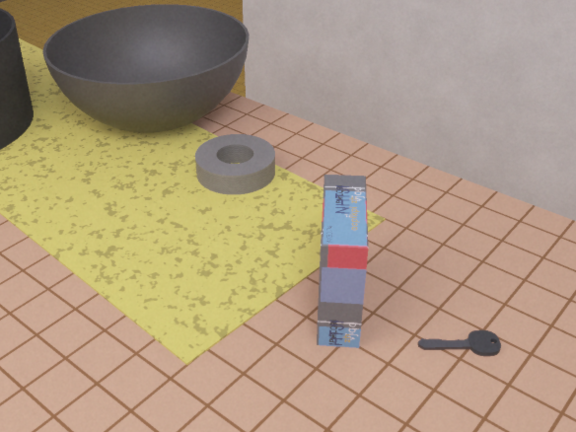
camera to the key at (472,342) distance pls
Tell me briefly. The camera sees the key at (472,342) at a depth of 44.1cm.
please estimate depth for the bowl at (148,58)
Tell me briefly. Measured from the camera, the bowl at (148,58) is 73.4cm away.
Give the 3D distance separating the bowl at (148,58) and the key at (472,342). Tell me briefly. Measured point to point, the bowl at (148,58) and the key at (472,342) are 46.6cm apart.
Order pixel (194,45) and pixel (228,211) by distance to the camera: which is closest? Tell me briefly. Of pixel (194,45) and pixel (228,211), the camera is closer to pixel (228,211).
Does the gap between the lens and the box at (342,260) exceed 16cm? (yes/no) yes
